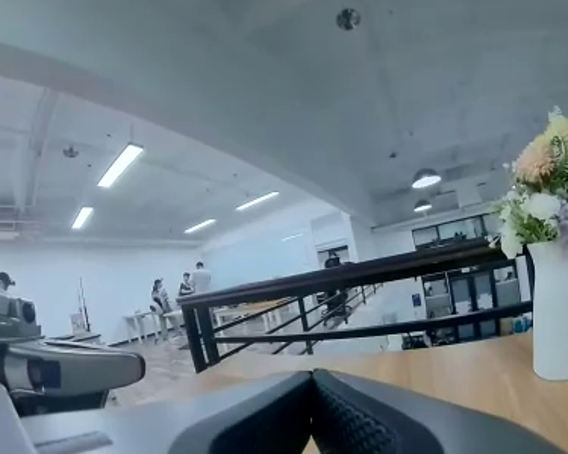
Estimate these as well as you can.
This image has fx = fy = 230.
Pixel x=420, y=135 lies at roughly 3.73 m from the camera.
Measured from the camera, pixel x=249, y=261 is 5.80 m away.
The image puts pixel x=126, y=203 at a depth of 4.66 m.
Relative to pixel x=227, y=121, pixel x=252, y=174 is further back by 2.71 m.
